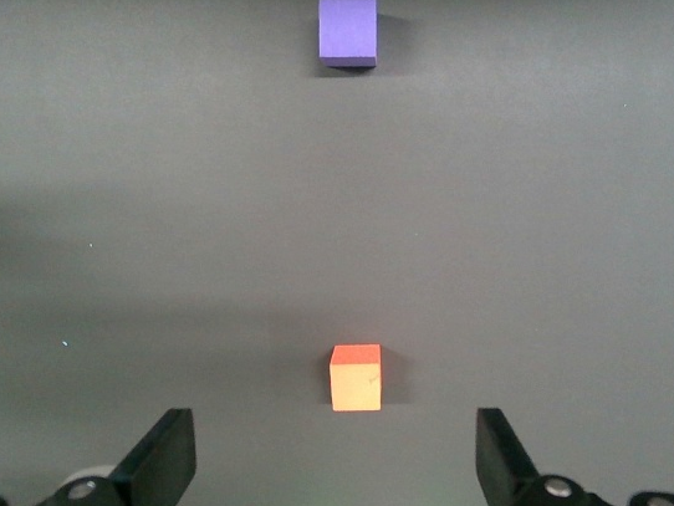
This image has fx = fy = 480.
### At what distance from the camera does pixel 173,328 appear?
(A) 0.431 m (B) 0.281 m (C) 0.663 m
C

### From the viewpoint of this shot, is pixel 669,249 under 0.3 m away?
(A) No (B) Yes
A

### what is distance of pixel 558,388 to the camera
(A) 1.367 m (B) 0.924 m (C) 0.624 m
C

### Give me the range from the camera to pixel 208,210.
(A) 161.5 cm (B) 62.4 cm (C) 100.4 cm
B

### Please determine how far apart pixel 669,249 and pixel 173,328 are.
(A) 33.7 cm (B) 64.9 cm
B

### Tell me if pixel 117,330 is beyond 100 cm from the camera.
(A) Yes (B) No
B

